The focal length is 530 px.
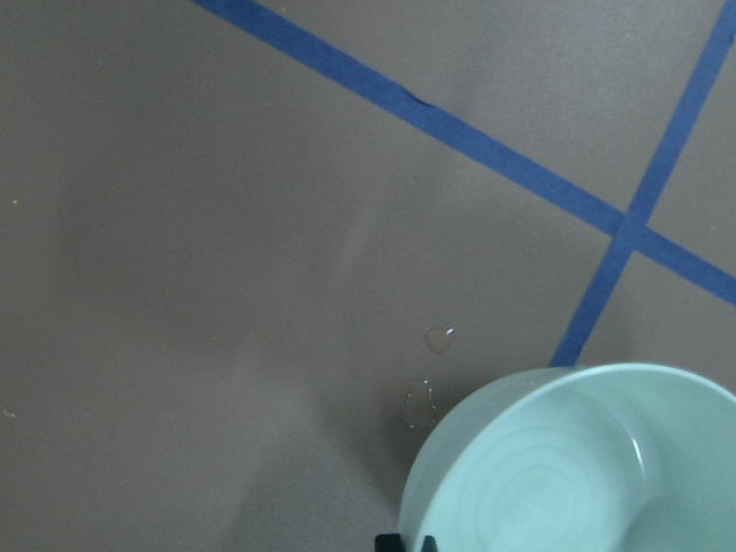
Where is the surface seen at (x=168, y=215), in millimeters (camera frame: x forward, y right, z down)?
(178, -67, -21)

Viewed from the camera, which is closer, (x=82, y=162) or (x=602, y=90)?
(x=82, y=162)

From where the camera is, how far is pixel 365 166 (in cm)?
18.5

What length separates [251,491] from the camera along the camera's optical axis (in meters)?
0.19

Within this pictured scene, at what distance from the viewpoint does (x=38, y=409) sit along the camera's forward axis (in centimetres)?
18.0

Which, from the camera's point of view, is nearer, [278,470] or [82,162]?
[82,162]

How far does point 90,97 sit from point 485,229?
140 mm

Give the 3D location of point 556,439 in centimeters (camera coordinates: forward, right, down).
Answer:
(19.8, 7.0, 6.0)

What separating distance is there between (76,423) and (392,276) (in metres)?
0.12

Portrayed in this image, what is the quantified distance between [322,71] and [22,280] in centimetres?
12.0

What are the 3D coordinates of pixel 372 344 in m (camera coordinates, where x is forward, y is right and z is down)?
(0.193, 0.001, 0.024)

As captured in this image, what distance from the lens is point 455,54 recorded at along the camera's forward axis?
185 mm

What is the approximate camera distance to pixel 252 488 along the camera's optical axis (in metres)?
0.19

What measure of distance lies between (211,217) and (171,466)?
0.09 meters

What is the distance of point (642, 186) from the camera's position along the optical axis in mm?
201

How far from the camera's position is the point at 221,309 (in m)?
0.18

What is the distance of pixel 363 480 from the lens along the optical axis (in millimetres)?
199

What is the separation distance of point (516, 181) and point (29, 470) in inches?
7.79

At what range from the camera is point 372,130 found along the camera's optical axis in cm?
18.4

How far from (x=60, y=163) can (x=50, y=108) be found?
0.69 inches
